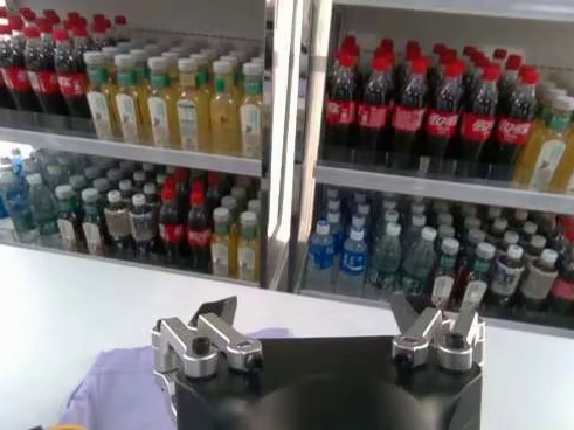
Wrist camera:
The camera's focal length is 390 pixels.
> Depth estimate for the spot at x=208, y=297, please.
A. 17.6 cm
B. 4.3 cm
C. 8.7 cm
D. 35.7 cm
D. 35.7 cm
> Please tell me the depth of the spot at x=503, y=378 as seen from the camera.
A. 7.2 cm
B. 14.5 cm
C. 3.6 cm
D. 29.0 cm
D. 29.0 cm
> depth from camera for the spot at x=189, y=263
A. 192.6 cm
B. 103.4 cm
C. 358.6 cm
B. 103.4 cm
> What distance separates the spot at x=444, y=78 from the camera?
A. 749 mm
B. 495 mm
A. 749 mm
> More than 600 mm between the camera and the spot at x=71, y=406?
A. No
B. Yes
A. No
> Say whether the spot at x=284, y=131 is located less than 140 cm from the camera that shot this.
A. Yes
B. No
A. Yes
